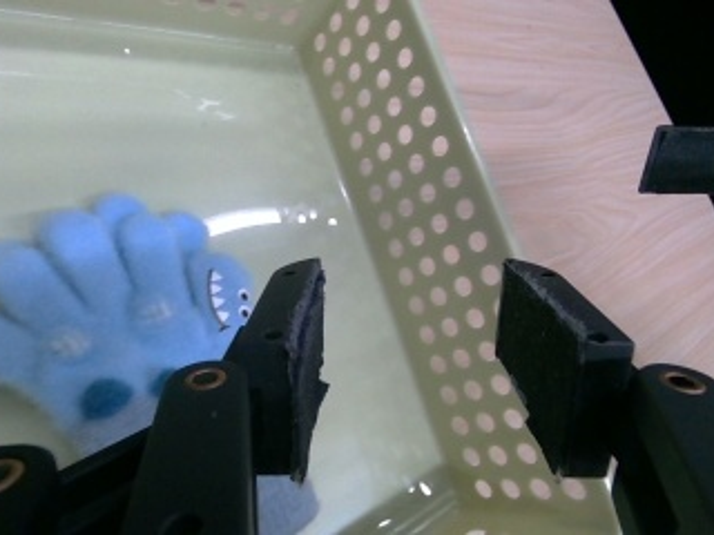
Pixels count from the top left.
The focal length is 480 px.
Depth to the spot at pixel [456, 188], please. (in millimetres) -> ~208 millimetres
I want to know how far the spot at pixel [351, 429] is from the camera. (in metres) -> ~0.222 metres
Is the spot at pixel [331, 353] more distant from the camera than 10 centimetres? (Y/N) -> Y
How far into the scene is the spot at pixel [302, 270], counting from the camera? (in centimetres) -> ~8.8 centimetres
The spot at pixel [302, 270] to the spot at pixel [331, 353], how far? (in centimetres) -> ~14.6 centimetres
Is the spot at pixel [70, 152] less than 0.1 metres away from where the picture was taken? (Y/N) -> N
